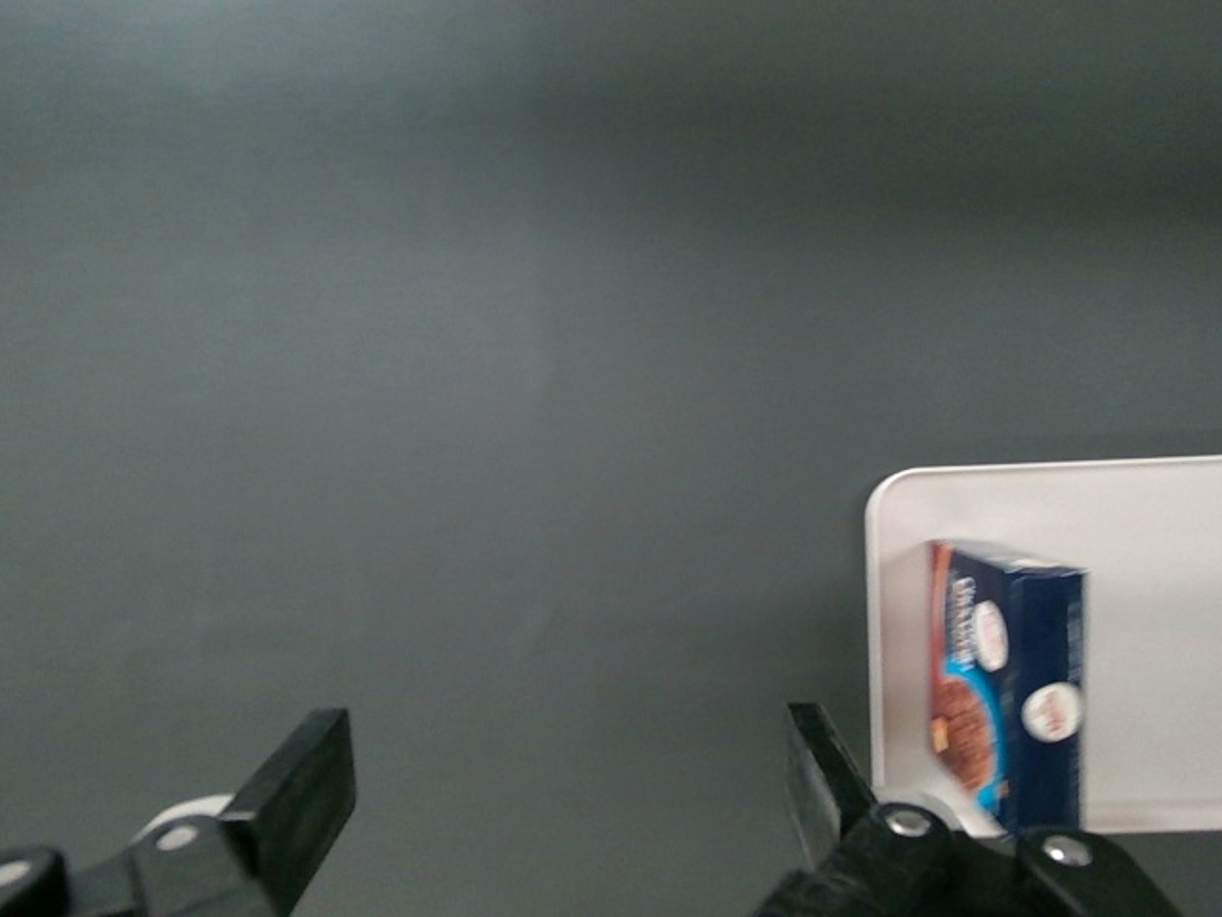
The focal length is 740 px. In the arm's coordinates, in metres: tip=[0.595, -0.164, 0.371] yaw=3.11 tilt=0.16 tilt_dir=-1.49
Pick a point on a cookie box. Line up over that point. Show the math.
Cookie box: at (1011, 688)
Going straight down, the gripper lands at: (606, 537)
Error right in the picture ≈ 0.230 m
Error up in the picture ≈ -0.076 m
Picture right, in the arm's axes = (cos(yaw), sin(yaw)) = (cos(3.11), sin(3.11)) = (-1.000, 0.032)
Picture up, in the arm's axes = (-sin(yaw), cos(yaw)) = (-0.032, -1.000)
Move = error right × picture right + error up × picture up = 0.230 × (-1.000, 0.032) + (-0.076) × (-0.032, -1.000) = (-0.228, 0.083) m
New position = tip + move = (0.595, -0.164) + (-0.228, 0.083) = (0.367, -0.081) m
Distance to move = √((-0.228)² + 0.083²) = 0.243 m
Lined up already (within 0.02 m)? 0.243 ≥ 0.02, so no
